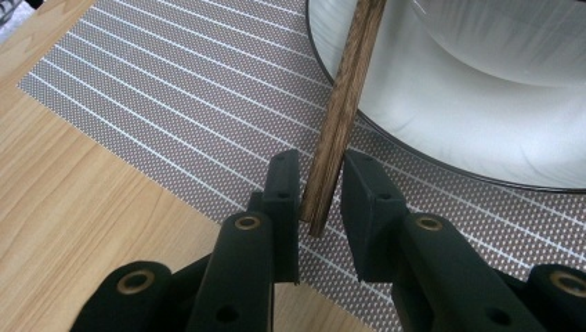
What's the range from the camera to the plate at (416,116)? 13.2 cm.
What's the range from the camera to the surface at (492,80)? 13.0 cm.
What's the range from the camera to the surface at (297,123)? 15.1 cm.
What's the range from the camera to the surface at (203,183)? 14.8 cm.
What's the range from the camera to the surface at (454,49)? 10.9 cm.
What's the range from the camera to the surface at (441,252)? 6.0 cm.
